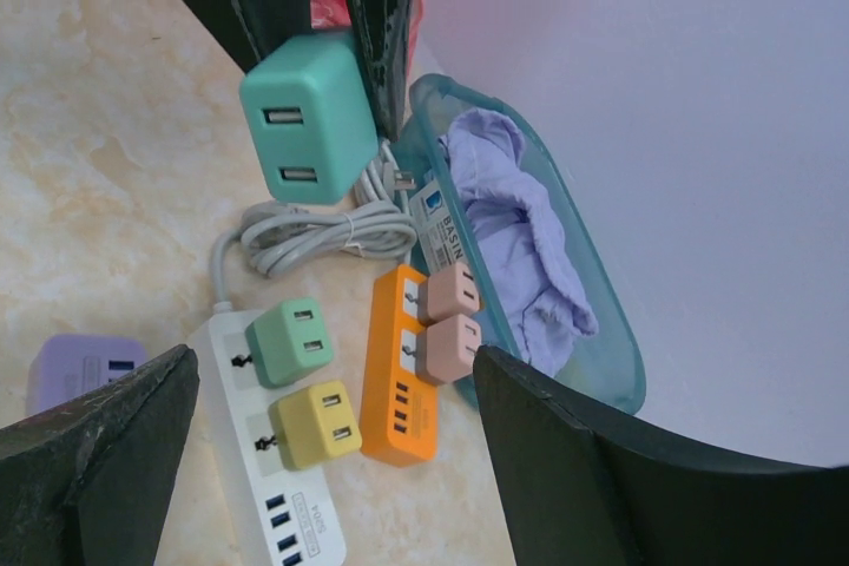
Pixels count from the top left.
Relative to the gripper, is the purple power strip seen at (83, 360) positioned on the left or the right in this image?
left
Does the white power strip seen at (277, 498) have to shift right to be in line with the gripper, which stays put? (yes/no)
yes
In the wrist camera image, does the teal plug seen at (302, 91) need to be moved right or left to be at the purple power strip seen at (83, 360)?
left
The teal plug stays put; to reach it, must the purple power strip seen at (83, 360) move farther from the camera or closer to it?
closer
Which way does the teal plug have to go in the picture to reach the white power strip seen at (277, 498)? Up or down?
down
